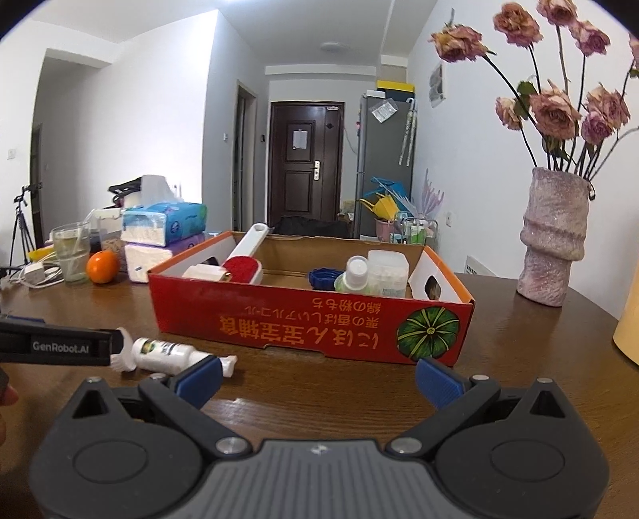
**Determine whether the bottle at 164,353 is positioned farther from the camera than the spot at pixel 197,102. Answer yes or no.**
no

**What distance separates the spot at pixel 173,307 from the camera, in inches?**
11.1

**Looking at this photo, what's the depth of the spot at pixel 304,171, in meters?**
4.414

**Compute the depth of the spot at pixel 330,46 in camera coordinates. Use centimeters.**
288.4

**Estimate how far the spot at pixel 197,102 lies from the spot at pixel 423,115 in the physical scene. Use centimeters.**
207.6

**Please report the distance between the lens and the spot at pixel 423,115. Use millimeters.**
2256

